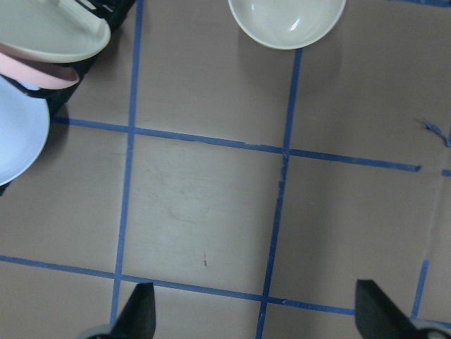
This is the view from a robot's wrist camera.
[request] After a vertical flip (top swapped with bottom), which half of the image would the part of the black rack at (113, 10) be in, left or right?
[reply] left
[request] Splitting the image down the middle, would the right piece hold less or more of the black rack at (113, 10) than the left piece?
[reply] less
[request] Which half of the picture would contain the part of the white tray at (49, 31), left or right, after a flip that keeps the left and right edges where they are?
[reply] left
